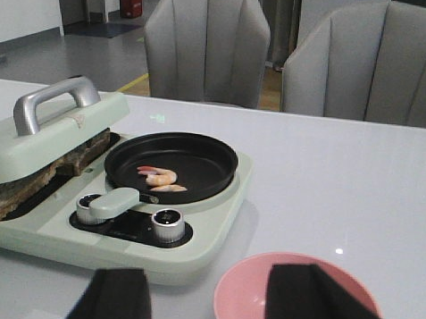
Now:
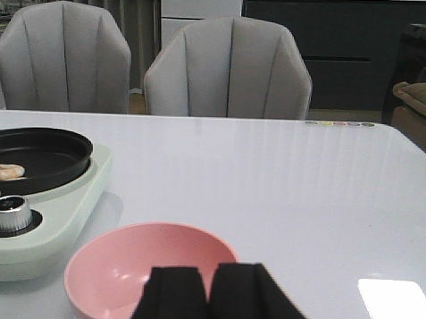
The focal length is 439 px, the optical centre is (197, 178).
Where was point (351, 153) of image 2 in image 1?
out of view
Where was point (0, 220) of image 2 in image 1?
[160, 231]
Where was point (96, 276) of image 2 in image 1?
[236, 294]
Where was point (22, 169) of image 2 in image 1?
[175, 175]
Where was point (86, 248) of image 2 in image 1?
[230, 269]
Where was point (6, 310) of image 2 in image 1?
[158, 309]
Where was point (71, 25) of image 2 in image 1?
[214, 5]
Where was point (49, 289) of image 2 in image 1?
[193, 295]
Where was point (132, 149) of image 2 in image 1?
[269, 152]
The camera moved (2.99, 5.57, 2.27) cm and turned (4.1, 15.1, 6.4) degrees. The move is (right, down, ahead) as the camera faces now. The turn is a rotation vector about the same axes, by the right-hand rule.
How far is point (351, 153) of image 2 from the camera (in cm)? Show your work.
Same point in image 1: out of view, so can't triangulate
Depth by eye ≈ 73.8 cm
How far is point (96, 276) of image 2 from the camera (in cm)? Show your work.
Same point in image 1: (236, 294)
Lens distortion: small
Without the rotation = (236, 294) rotated by (-4.1, -15.1, -6.4) degrees = (134, 331)
Disparity in y = 331 - 276 = 55 px
Pixels from centre = 331 - 178 = 153 px
Depth = (focal length × move down - pixels from centre × move ahead) / disparity = (439 × 5.57 - 153 × 2.27) / 55 = (2445.23 - 347.31) / 55 = 2097.92 / 55 = 38.1 cm
